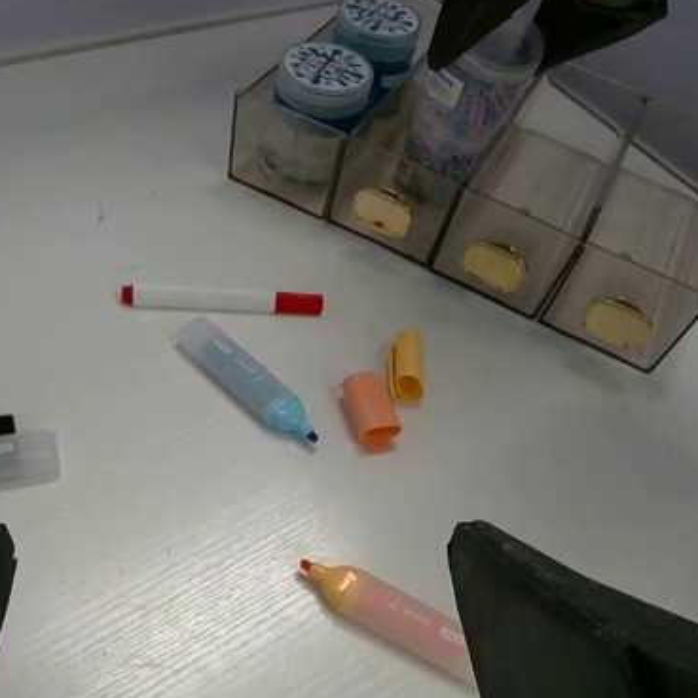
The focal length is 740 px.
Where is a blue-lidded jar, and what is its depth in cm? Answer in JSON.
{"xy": [321, 82], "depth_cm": 47.8}
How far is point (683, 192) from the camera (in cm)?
59.2
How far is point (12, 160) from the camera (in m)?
0.50
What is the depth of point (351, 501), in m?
0.38
